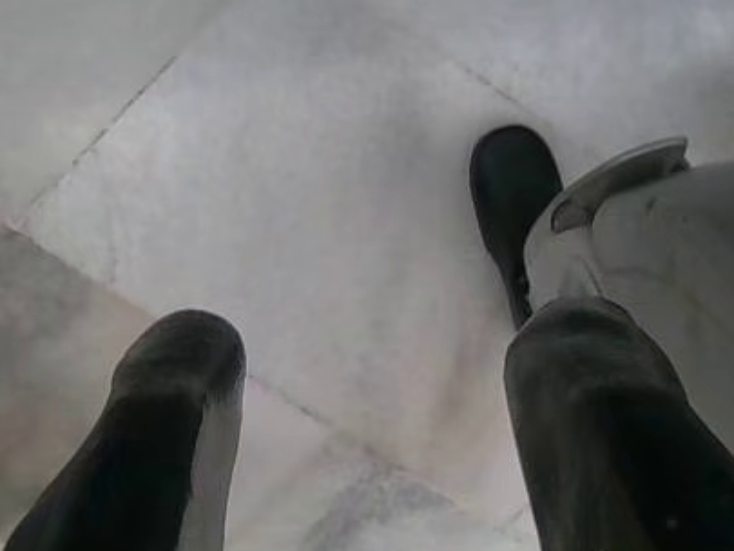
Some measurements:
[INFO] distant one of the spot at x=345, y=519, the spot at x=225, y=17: The spot at x=345, y=519.
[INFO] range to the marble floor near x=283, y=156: 24 inches.
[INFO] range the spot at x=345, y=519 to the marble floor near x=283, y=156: 13 inches.
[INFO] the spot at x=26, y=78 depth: 24 inches.
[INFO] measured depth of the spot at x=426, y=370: 25 inches.
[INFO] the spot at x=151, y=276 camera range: 25 inches.
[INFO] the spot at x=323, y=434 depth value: 26 inches.
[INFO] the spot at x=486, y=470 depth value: 26 inches.
